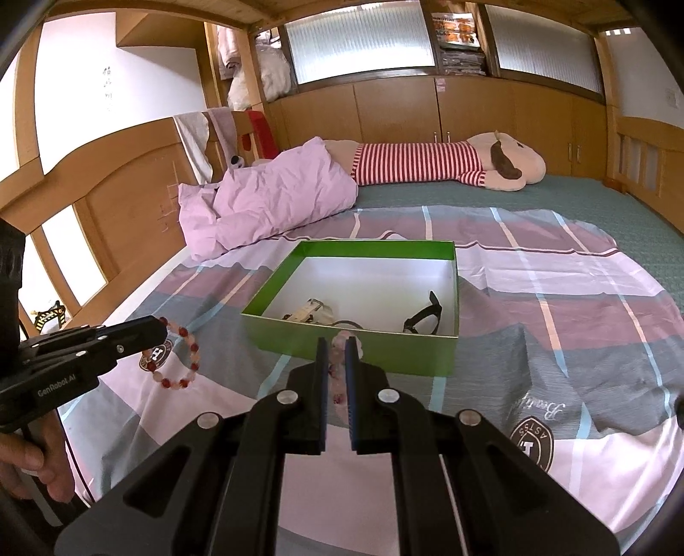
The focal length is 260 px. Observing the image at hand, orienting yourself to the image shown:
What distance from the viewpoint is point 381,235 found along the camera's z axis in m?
0.597

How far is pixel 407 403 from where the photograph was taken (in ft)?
0.224

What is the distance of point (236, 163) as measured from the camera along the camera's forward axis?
898mm

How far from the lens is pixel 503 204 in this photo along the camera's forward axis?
666 millimetres

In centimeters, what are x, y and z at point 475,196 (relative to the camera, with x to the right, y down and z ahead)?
(44.8, -26.6, 74.7)

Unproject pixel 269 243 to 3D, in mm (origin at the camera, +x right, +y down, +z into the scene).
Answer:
(-181, -92, 679)

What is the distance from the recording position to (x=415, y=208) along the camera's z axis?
0.704 m

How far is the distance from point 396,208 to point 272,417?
2.412 ft

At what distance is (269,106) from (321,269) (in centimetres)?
109.6

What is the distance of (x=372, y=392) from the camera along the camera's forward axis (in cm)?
7.7

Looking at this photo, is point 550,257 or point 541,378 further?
point 550,257

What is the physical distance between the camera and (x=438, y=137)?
3.380ft

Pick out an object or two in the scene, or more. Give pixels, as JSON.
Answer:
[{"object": "pale pink bead bracelet", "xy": [337, 372]}]

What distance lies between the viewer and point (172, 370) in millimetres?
336

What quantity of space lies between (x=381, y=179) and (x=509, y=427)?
3.114ft

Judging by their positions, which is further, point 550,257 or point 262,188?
point 262,188

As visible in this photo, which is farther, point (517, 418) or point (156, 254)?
point (156, 254)

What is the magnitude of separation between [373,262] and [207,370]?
32.4 centimetres
